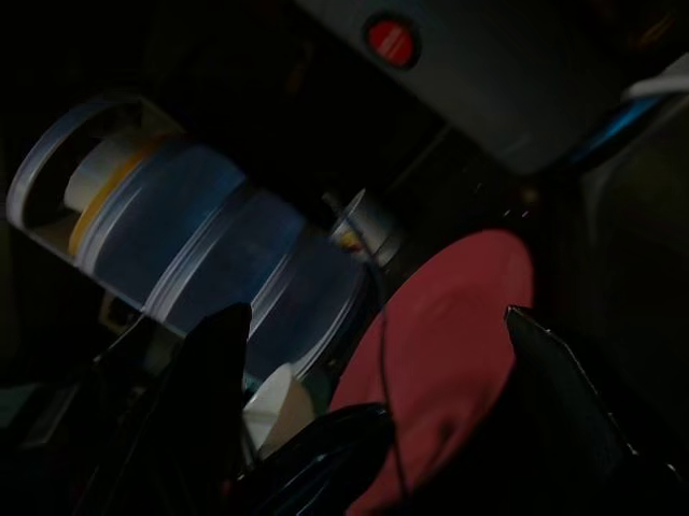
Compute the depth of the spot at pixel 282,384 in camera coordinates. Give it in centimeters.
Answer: Around 43.0 centimeters.
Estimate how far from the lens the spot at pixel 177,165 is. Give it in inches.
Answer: About 21.2 inches.
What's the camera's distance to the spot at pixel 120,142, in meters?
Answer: I'd say 0.534 meters.
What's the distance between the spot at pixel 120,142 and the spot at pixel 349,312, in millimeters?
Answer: approx 356 millimeters
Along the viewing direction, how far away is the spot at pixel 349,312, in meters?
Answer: About 0.533 meters.
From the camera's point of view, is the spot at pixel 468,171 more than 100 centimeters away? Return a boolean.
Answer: False
